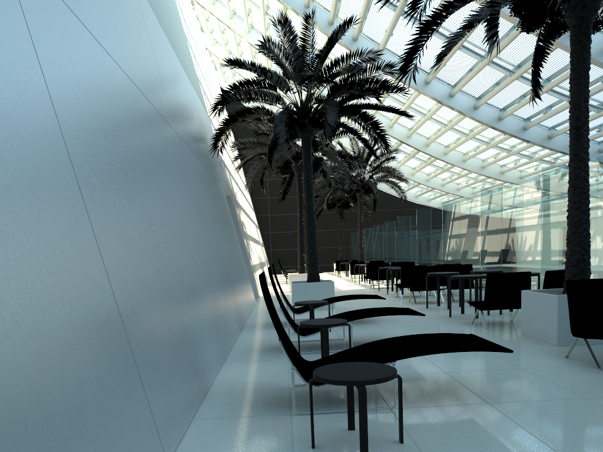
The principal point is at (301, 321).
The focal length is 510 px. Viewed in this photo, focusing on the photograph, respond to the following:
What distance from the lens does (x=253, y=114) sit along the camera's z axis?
1243cm

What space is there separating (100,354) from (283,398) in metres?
2.25

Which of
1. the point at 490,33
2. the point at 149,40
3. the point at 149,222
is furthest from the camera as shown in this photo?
the point at 149,40

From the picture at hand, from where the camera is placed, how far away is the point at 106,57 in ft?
15.2

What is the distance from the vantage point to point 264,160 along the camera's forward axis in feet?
57.4

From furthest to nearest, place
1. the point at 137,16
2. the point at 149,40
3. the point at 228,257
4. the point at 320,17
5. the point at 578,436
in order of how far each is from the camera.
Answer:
the point at 320,17 → the point at 228,257 → the point at 149,40 → the point at 137,16 → the point at 578,436

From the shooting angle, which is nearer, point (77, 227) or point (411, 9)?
point (77, 227)

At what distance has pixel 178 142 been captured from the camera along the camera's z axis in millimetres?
7662

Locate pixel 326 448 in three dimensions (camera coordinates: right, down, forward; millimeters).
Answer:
(167, 848, 3436)

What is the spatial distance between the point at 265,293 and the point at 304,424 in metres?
1.12

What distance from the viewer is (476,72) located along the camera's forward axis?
1548 cm

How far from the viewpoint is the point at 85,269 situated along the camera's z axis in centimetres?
280

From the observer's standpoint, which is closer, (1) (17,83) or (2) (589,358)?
(1) (17,83)

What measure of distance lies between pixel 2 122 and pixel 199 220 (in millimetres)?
5441

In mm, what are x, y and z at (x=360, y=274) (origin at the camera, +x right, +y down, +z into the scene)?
(2753, -2185, 23884)

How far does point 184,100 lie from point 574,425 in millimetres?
9328

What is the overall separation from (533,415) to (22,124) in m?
3.81

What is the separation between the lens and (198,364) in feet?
16.2

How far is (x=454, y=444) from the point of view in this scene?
341cm

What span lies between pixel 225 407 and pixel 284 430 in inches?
33.6

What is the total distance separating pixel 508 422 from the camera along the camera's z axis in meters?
3.77

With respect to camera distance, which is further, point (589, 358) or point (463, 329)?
point (463, 329)

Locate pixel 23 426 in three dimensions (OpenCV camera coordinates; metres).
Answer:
(-0.99, 0.38, 1.84)
